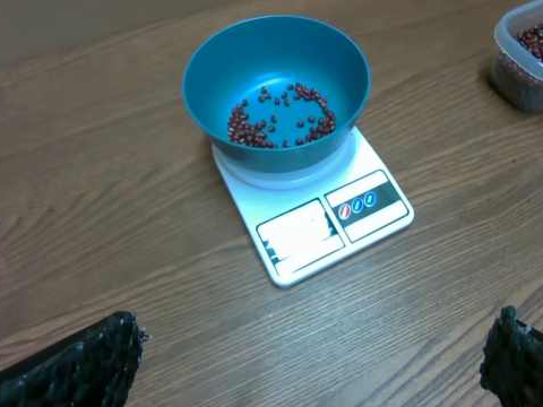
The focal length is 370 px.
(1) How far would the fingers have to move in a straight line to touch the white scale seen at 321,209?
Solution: Distance is 26.3cm.
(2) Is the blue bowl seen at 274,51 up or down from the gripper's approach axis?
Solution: It's up in the gripper's frame.
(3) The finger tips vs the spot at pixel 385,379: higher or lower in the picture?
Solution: In the picture, the finger tips appear higher than the spot at pixel 385,379.
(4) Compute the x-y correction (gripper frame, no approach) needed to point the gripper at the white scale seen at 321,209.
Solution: You'd move 0.2cm right and 8.9cm down.
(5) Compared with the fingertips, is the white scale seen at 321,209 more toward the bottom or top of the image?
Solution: The white scale seen at 321,209 is nearer the top of the image than the fingertips.
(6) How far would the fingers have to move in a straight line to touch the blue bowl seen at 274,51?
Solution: Distance is 35.6cm.
